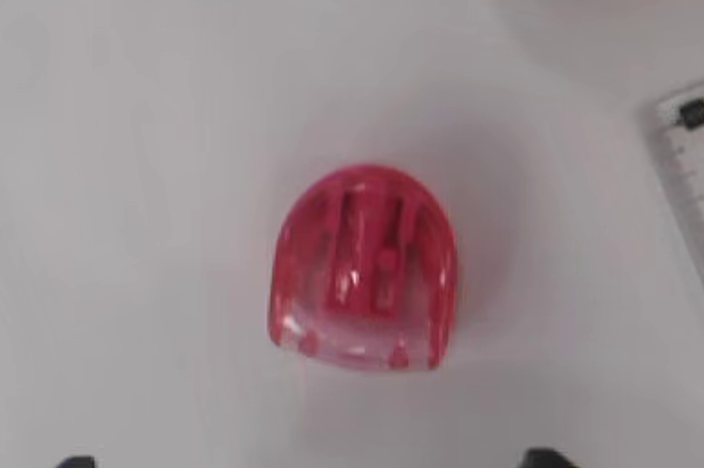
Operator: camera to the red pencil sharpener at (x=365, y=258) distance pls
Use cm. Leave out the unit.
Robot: 17.3
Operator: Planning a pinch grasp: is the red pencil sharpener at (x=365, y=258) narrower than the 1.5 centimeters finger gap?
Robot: No.
